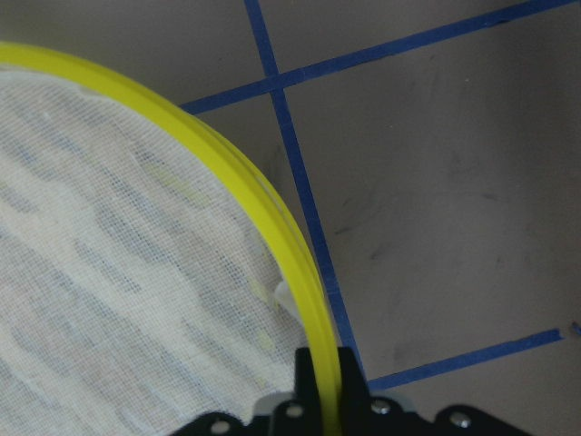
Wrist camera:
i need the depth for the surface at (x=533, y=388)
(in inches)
12.5
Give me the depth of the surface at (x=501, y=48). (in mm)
306
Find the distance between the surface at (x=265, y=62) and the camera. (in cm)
30.8
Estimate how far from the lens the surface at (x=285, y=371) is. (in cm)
17.8
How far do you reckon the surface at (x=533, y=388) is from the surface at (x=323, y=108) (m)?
0.264
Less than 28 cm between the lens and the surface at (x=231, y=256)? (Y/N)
Y
